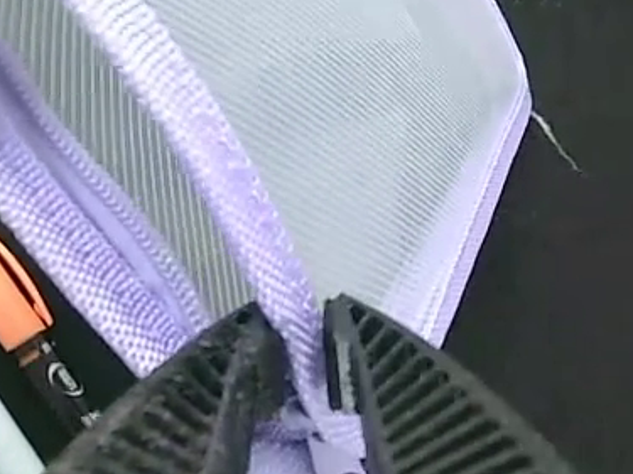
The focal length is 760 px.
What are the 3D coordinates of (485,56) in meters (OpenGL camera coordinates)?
(0.057, 0.061, -0.256)

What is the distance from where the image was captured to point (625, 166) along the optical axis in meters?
0.296

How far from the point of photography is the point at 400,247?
0.209 meters

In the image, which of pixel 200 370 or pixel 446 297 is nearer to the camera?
pixel 200 370

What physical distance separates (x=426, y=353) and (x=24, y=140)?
7.1 cm

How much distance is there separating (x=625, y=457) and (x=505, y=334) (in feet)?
0.204

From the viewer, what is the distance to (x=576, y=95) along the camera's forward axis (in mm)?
296

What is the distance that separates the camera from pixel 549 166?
0.288 m

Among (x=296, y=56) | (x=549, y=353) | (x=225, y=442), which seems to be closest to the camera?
(x=225, y=442)

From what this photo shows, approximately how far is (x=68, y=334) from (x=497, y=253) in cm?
14.8

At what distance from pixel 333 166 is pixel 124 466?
0.383ft

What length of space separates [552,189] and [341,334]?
0.622ft

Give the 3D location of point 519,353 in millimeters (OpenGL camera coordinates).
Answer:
(72, -42, -271)

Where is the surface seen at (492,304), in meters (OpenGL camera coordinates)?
(0.063, -0.024, -0.272)

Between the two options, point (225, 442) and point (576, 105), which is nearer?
point (225, 442)

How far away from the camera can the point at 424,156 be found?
0.735ft

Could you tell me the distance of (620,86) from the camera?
11.87 inches

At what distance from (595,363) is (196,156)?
0.214m

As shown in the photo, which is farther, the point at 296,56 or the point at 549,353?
the point at 549,353

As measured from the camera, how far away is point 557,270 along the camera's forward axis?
11.06 inches

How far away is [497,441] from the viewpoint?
0.309ft

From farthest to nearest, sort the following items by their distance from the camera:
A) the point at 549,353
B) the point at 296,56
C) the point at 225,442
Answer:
the point at 549,353, the point at 296,56, the point at 225,442

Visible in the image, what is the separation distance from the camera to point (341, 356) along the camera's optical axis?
119 millimetres
